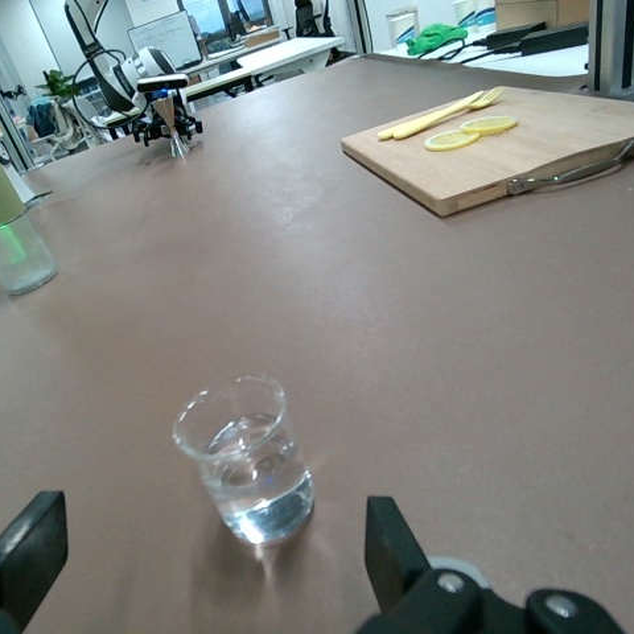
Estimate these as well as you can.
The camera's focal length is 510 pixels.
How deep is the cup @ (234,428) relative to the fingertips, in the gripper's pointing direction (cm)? about 7.4 cm
